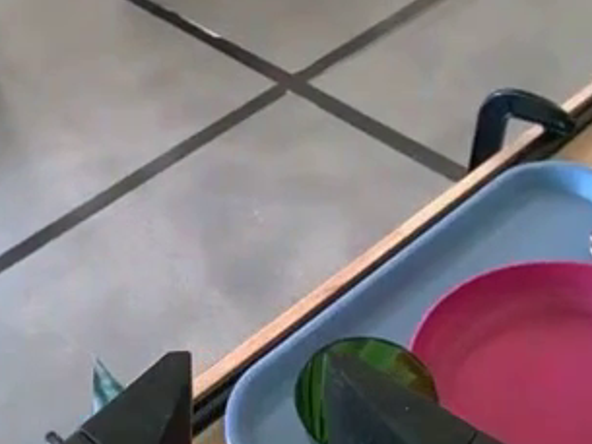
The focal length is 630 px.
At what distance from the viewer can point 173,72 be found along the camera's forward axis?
8.110 feet

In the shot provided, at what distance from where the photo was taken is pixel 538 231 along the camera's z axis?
0.64 metres

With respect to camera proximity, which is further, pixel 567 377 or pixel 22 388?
pixel 22 388

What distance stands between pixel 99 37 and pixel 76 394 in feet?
5.85

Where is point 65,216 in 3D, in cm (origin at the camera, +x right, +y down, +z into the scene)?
(-74.6, -2.0, 195.6)

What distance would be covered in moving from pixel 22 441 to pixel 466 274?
49.27 inches

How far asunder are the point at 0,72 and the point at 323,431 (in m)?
2.69

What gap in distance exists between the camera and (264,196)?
76.21 inches

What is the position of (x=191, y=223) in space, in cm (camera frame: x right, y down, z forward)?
(-32.0, 0.7, 188.3)

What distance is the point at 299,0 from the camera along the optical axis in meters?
2.75

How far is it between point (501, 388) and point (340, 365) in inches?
18.06

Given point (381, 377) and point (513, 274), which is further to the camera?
point (513, 274)

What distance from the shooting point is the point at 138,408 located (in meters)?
0.08

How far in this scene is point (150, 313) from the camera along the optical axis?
1663 mm

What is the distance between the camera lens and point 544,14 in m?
2.50

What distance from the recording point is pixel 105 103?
2373mm

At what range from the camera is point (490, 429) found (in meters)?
0.49

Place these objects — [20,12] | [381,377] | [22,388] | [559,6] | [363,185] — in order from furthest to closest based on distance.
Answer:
[20,12] → [559,6] → [363,185] → [22,388] → [381,377]

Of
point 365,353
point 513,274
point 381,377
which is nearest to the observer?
point 381,377

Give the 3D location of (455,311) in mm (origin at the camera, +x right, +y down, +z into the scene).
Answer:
(131, 76, 548)

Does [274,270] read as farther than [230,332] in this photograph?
Yes

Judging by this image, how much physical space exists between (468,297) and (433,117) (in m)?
1.65

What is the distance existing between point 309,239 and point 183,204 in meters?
0.43
